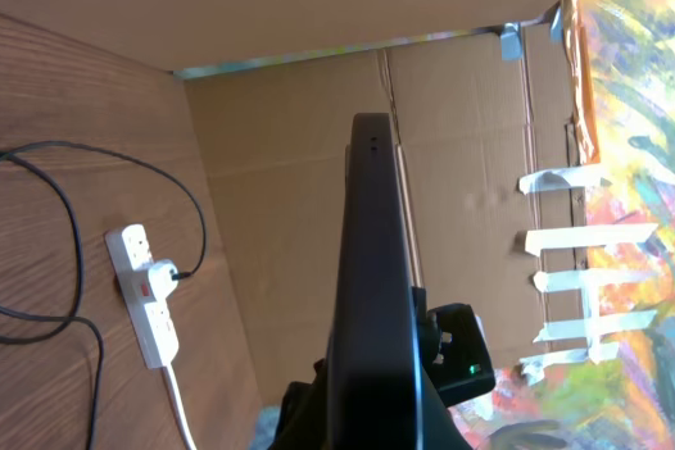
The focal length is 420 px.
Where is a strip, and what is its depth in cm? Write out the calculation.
Position in the image: (590, 236)
Opposite edges: (524, 243), (651, 234)
Apparent size = √((651 - 524)² + (243 - 234)²) = 127 px
Real size ≈ 31.8 cm
Distance from the camera = focal length × real size / apparent size = 420 × 31.8 / 127 = 105.2 cm
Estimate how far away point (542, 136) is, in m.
0.947
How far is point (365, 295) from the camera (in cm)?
7.6
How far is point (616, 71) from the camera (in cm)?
92.9
